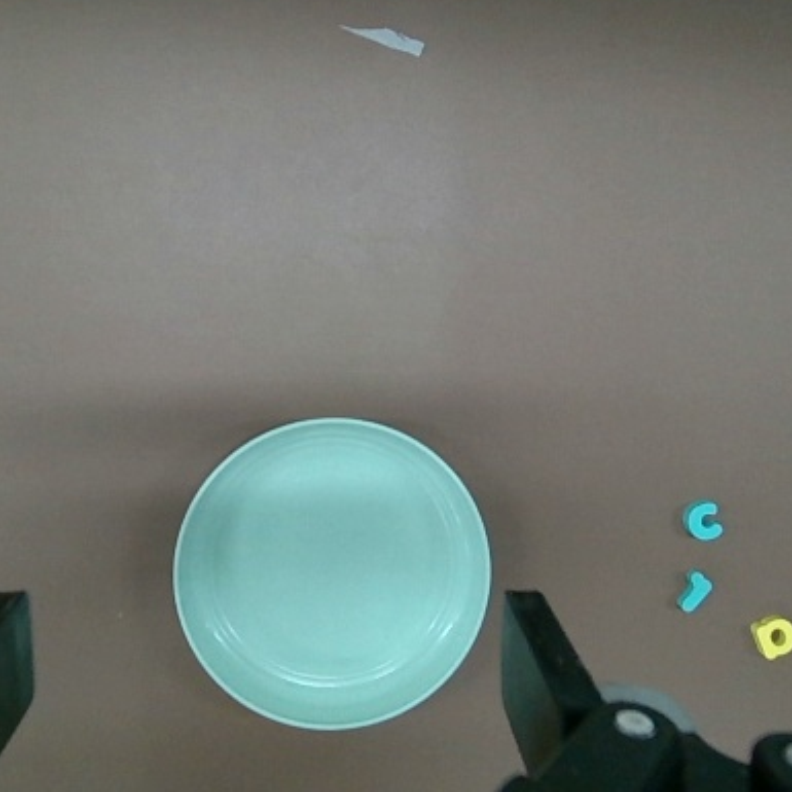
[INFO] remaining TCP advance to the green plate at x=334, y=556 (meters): 0.343
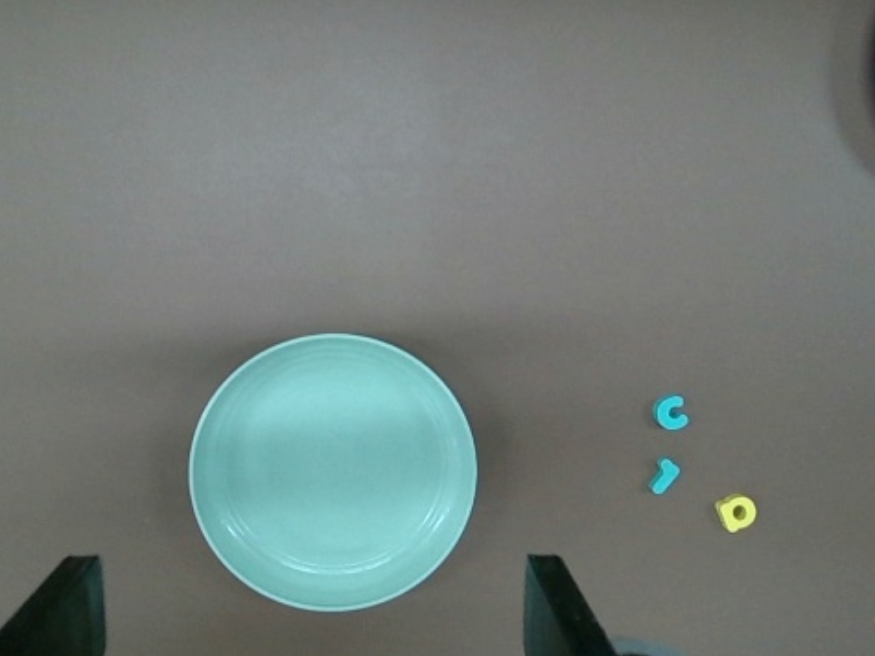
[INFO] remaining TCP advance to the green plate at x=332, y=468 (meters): 0.341
